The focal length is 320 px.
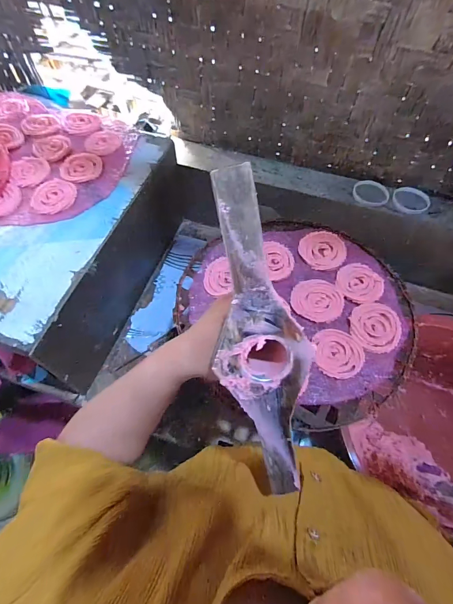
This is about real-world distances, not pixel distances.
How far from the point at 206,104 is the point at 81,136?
32.9 cm

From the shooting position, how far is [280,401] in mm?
254

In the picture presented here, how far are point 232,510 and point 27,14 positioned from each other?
1164mm

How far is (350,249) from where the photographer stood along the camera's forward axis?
59.7cm

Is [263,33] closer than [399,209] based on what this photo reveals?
Yes

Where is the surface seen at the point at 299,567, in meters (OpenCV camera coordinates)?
(0.053, 0.193, 0.235)

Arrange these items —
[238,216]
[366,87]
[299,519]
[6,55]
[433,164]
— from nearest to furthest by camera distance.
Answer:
[238,216]
[299,519]
[366,87]
[433,164]
[6,55]

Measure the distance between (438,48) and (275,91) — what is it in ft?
1.035

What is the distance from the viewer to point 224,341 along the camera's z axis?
239 mm

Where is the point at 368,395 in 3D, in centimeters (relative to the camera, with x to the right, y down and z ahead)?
(20.3, 13.4, 46.0)

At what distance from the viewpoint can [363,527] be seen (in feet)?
0.932

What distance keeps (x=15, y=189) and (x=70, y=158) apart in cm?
12.3

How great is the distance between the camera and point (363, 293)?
0.544m

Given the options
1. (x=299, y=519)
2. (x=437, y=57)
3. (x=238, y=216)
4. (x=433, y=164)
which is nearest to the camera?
(x=238, y=216)

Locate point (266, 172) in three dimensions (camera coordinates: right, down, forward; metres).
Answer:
(0.109, -0.353, 0.876)

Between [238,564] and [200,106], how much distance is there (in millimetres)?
929

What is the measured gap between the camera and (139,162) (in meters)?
0.661

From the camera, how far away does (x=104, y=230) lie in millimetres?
581

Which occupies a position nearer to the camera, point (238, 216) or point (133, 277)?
point (238, 216)

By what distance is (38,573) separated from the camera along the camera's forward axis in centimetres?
20.4

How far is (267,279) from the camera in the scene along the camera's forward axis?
224mm

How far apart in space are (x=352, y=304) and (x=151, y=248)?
488 mm

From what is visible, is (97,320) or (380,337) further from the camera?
(97,320)
